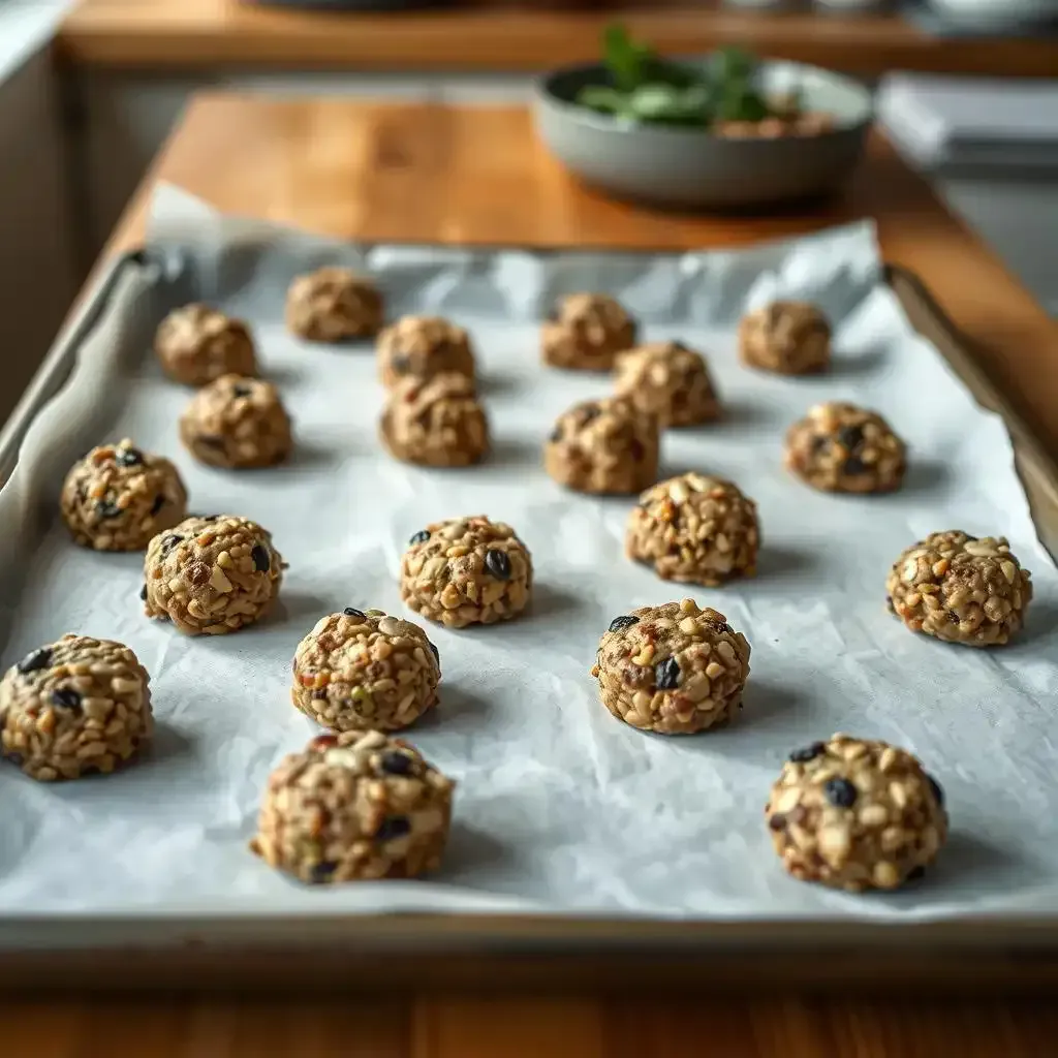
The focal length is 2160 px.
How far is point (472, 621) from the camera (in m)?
0.96
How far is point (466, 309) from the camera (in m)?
1.21
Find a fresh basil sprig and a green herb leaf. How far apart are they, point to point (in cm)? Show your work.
Fresh basil sprig: at (674, 87), depth ≈ 133.4 cm
Green herb leaf: at (671, 103), depth ≈ 125.2 cm
Offset in the image plane ≈ 2.8 cm
Depth offset = 133.4 - 125.2 = 8.2 cm
Straight-line distance = √(offset in the image plane² + depth offset²) = √(2.8² + 8.2²) = 8.7 cm
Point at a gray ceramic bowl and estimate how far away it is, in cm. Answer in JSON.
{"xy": [702, 151], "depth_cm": 122.4}
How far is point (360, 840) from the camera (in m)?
0.81
